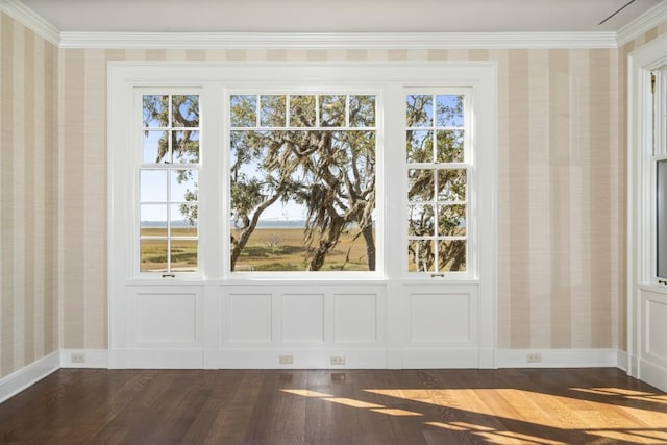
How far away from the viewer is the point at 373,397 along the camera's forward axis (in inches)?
156

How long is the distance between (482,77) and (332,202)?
5.60ft

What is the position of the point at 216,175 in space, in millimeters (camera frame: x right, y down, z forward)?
(-1031, -412, 4746)

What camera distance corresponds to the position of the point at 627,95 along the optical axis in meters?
4.53

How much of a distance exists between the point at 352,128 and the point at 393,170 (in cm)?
53

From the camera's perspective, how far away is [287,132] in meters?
4.89

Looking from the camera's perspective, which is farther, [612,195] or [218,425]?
[612,195]

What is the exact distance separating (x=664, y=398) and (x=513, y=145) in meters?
2.27

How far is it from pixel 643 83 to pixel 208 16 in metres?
3.52

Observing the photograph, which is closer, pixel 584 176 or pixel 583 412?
pixel 583 412

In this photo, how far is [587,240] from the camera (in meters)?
4.75

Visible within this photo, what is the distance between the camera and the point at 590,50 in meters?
4.72

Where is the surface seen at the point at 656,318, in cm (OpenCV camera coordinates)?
(253, 75, 424)

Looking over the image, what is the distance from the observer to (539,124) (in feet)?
15.5

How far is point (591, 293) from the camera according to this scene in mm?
4746

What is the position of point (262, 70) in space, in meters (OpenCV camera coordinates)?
(-0.62, -1.33, 4.71)

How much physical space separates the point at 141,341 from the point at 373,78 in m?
3.07

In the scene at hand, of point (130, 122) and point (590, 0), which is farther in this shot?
point (130, 122)

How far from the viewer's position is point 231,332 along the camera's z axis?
473 centimetres

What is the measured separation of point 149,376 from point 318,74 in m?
2.93

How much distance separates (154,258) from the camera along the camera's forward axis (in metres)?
4.86
